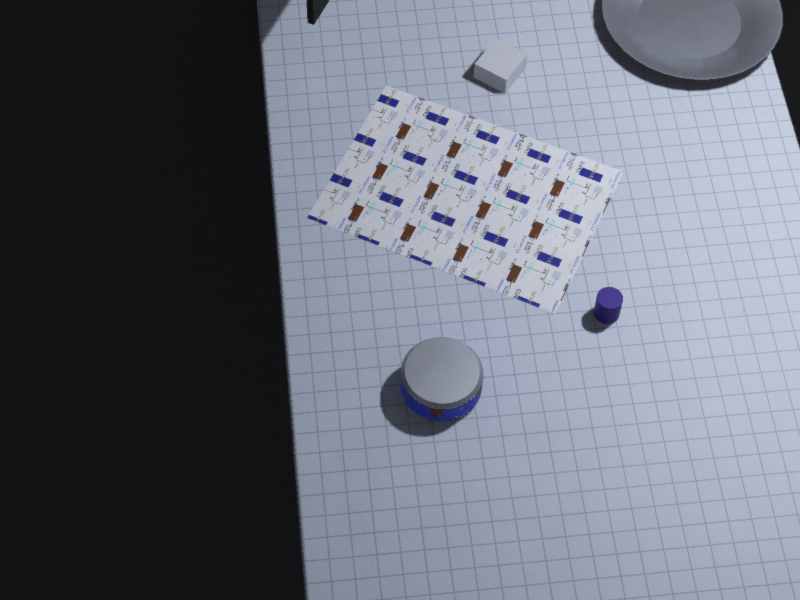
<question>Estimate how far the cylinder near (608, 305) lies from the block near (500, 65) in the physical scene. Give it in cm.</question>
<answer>roughly 35 centimeters</answer>
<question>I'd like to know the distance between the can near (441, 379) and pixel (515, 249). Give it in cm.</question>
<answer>roughly 21 centimeters</answer>
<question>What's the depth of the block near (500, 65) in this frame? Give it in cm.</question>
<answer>roughly 191 centimeters</answer>
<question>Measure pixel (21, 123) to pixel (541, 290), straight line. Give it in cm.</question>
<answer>roughly 147 centimeters</answer>
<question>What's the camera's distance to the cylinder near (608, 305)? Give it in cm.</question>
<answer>roughly 173 centimeters</answer>
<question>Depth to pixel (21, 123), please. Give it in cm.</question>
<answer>roughly 295 centimeters</answer>
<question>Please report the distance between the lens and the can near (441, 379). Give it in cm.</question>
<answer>roughly 167 centimeters</answer>
